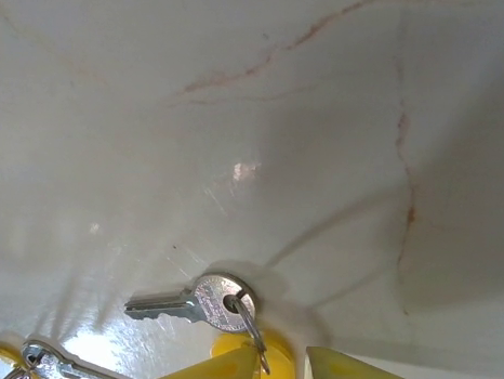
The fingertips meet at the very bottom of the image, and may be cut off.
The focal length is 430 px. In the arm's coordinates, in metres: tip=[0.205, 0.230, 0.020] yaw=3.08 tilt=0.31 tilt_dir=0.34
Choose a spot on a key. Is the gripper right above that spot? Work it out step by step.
Key: at (208, 303)
Going straight down, the gripper lands at: (293, 338)
Error right in the image ≈ -0.021 m
Error up in the image ≈ 0.006 m
Image right, in the arm's axes = (cos(yaw), sin(yaw)) = (cos(3.08), sin(3.08)) = (-0.998, 0.062)
Image up, in the arm's axes = (-sin(yaw), cos(yaw)) = (-0.062, -0.998)
Move = error right × image right + error up × image up = -0.021 × (-0.998, 0.062) + 0.006 × (-0.062, -0.998) = (0.021, -0.007) m
Target = tip + move = (0.205, 0.230) + (0.021, -0.007) = (0.226, 0.223) m
Length of the move = √(0.021² + (-0.007)²) = 0.022 m
Lined up (within 0.02 m)? 0.022 ≥ 0.02, so no
